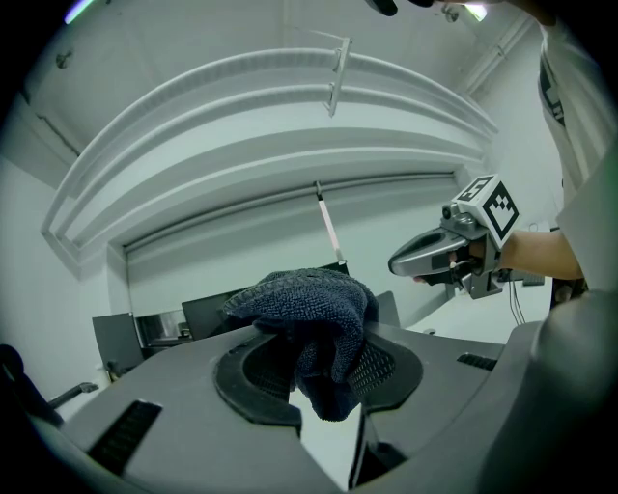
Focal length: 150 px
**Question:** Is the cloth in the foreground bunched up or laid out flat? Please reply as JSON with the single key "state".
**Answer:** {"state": "bunched up"}

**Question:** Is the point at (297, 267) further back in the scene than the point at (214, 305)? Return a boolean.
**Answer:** True

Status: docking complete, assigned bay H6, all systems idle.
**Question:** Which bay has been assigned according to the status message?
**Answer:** The assigned bay is H6.

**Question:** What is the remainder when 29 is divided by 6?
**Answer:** The remainder is 5.

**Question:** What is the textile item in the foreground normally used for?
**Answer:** A cloth of this kind is normally used for wiping or drying things.

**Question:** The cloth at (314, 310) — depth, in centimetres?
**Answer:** About 7.1 cm

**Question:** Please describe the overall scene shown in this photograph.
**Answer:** A wide-angle view shows a grey gripper holding a dark blue cloth in a room with pale walls. Dark screens stand in the background. On the right, a person's arm is visible with a grey handheld device that carries a white cube printed with black and white markers.

